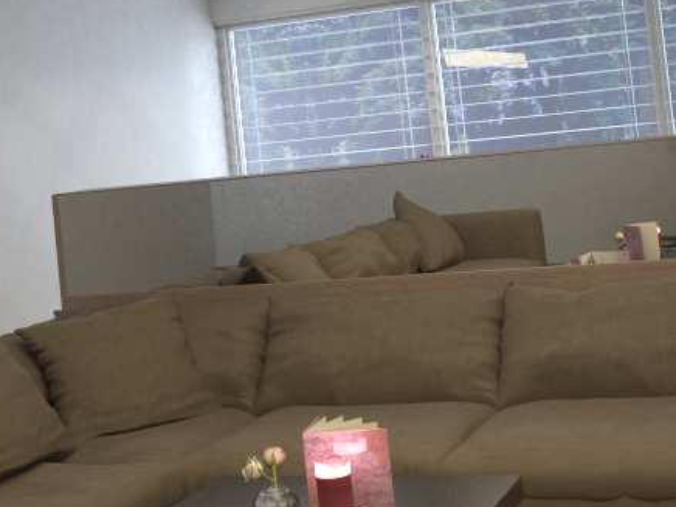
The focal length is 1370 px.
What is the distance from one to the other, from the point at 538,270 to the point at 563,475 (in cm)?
94

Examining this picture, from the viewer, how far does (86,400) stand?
11.8 feet

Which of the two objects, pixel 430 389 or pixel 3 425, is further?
pixel 430 389

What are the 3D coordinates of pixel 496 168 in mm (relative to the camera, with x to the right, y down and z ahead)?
(443, -238, 3824)

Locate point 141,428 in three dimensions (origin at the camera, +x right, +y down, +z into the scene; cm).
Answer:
(-51, 45, 364)

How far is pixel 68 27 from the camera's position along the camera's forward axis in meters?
9.17

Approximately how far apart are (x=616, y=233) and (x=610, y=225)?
26 mm

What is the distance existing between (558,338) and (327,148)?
25.4 ft

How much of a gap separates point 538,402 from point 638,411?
284mm

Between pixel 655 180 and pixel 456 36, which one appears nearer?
pixel 655 180

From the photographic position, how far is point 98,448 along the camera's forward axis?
350 cm

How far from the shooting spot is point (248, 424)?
363 cm

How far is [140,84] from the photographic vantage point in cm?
1004

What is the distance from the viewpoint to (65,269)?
4369 millimetres

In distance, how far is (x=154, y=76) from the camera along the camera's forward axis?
10236 mm

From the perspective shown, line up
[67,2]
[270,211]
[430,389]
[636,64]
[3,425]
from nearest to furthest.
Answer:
1. [3,425]
2. [430,389]
3. [270,211]
4. [67,2]
5. [636,64]

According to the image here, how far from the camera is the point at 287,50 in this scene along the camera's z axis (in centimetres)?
1114

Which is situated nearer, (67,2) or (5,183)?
(5,183)

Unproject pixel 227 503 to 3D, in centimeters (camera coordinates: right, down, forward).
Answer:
(-22, 48, 279)

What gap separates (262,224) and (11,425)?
1099mm

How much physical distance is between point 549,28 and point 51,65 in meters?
3.80

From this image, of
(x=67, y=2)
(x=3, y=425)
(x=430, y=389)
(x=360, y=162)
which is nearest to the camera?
(x=3, y=425)

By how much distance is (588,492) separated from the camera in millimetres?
2962
